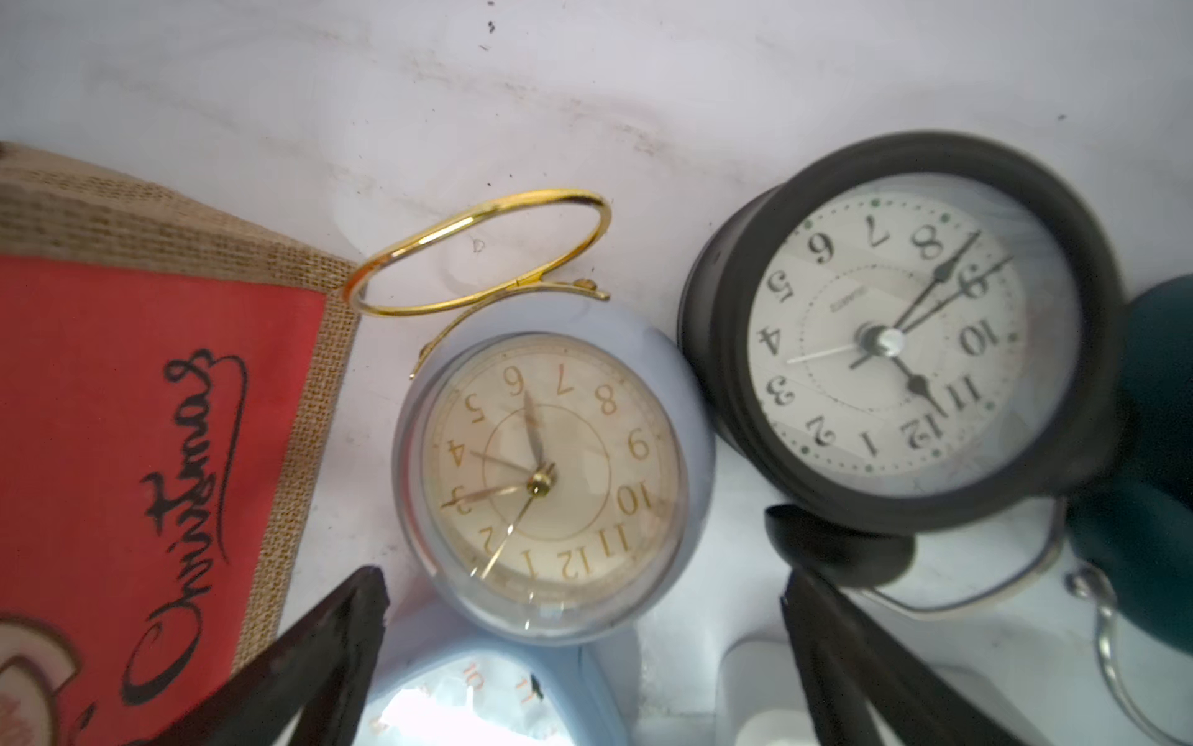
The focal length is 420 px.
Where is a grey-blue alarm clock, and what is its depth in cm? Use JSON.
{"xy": [553, 439], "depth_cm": 10.1}
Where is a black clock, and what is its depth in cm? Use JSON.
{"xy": [901, 312], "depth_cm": 9.2}
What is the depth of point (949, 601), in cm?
13.2
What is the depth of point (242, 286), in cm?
12.3
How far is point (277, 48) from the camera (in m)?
0.15
